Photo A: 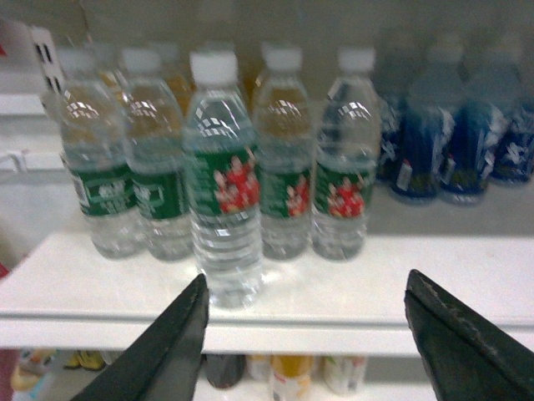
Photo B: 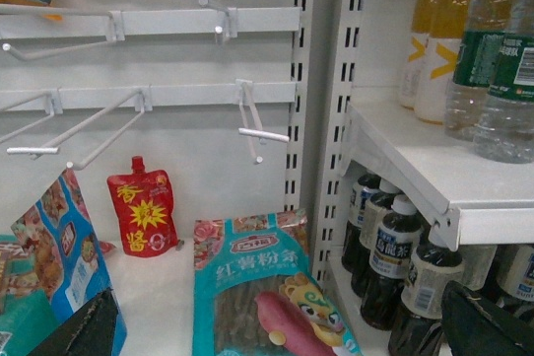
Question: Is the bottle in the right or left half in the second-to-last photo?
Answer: right

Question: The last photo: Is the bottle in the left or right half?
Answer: right

